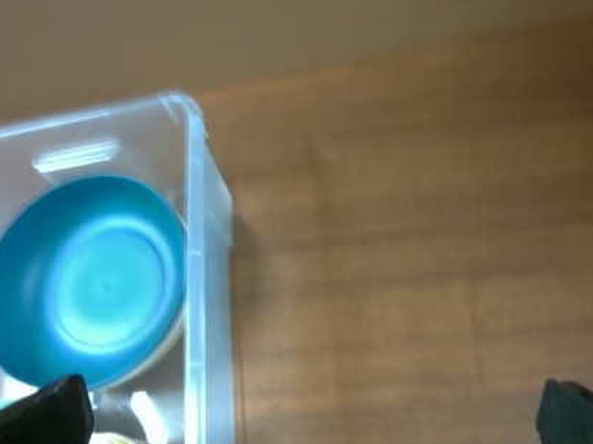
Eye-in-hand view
depth at the blue bowl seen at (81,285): 18.4 inches
the blue bowl side relative to gripper (left/right): left
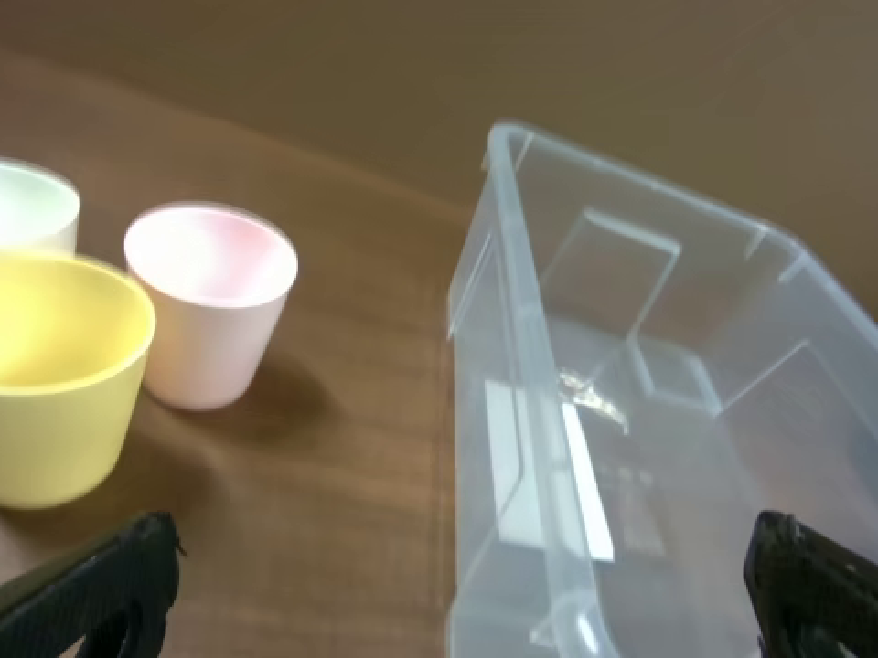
depth at the pink cup seen at (211,254): 12.4 inches
the yellow cup seen at (22,328) side relative to gripper (left/right): left
